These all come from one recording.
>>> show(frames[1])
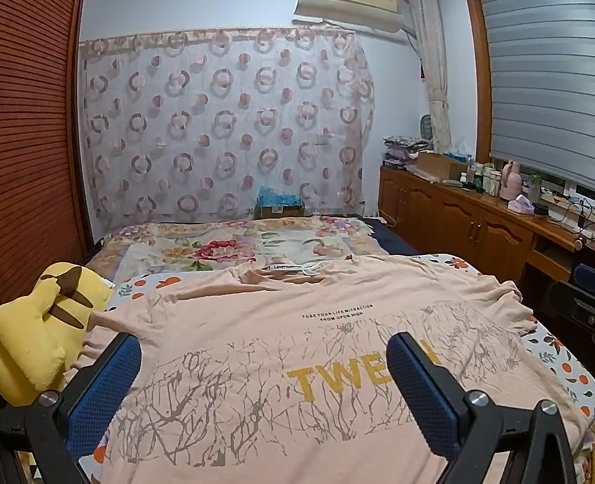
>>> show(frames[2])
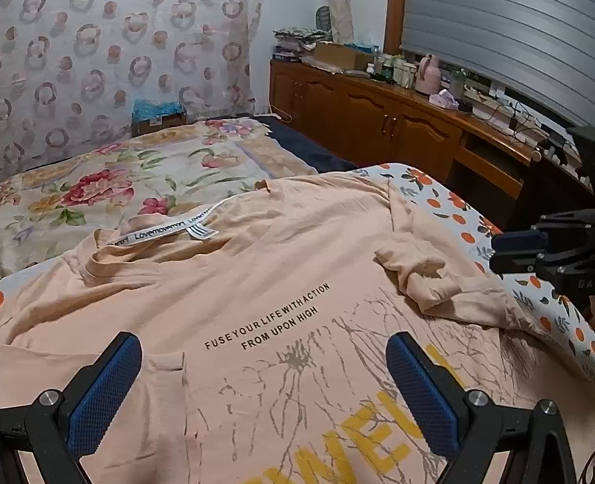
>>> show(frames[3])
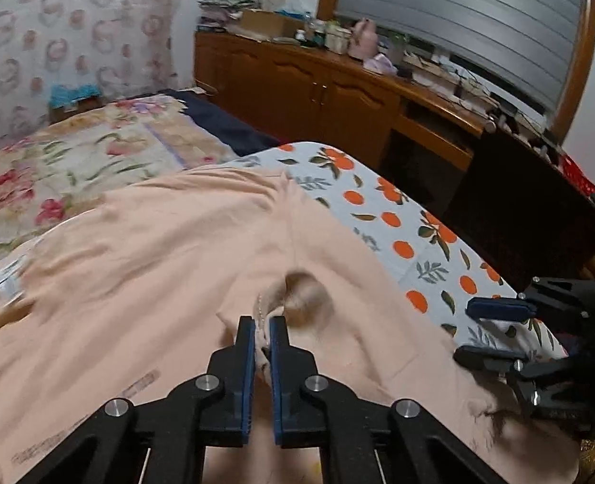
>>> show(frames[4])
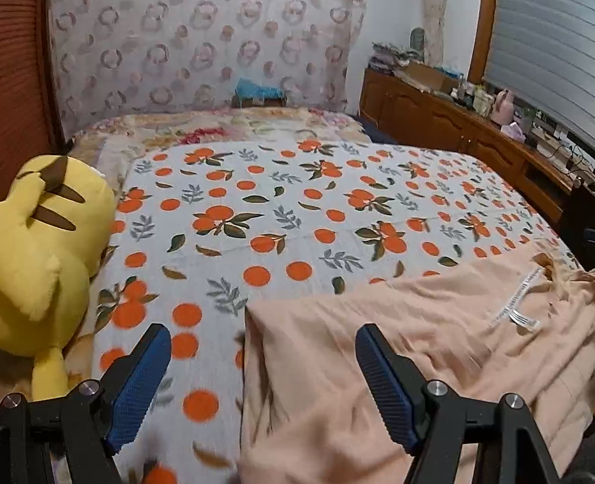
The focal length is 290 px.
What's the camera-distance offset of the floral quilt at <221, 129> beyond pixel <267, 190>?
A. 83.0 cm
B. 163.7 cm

A. 83.0 cm

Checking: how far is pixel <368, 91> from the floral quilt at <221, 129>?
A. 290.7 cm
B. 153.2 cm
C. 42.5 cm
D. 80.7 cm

B. 153.2 cm

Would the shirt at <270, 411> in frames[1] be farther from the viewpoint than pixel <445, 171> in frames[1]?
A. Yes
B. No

B. No

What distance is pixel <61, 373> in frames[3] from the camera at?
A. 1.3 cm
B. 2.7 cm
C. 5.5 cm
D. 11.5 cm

D. 11.5 cm

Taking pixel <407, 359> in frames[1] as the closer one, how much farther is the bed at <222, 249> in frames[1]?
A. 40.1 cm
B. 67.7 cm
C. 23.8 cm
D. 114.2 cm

D. 114.2 cm

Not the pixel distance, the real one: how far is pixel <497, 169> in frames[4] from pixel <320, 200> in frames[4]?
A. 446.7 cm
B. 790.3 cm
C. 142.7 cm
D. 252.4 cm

C. 142.7 cm

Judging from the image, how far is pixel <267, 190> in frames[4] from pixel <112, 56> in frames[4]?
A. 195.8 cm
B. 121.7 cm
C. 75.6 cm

A. 195.8 cm

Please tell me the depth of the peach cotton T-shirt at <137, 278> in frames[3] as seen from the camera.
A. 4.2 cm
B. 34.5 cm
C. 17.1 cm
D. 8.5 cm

C. 17.1 cm

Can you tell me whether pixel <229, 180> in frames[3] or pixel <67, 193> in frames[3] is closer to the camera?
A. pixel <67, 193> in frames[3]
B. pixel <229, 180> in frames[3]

B. pixel <229, 180> in frames[3]

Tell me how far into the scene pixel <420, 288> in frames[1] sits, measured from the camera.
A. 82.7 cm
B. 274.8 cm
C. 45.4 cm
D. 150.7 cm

C. 45.4 cm

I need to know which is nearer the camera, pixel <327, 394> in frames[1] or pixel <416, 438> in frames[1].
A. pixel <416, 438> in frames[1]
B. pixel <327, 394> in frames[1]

A. pixel <416, 438> in frames[1]

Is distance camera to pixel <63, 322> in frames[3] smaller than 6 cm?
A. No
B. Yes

A. No

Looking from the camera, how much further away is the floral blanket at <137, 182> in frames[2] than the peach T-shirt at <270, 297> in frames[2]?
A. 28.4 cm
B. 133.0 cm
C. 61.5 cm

C. 61.5 cm

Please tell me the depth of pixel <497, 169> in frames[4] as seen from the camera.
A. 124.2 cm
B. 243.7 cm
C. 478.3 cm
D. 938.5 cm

A. 124.2 cm

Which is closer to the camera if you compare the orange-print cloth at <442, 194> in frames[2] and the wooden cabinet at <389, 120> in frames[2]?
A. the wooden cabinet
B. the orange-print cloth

B. the orange-print cloth

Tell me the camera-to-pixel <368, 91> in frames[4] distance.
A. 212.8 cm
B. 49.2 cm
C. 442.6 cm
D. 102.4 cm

A. 212.8 cm

